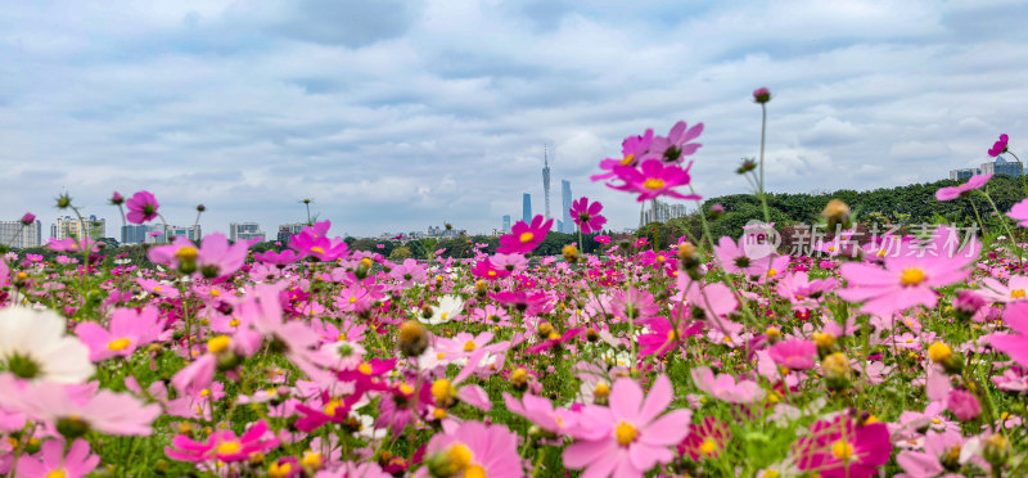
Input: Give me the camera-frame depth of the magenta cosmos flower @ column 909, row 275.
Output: I'd estimate 32.4 cm.
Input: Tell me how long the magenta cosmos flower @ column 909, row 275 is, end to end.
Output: I'd put the magenta cosmos flower @ column 909, row 275 at 7.3 cm.
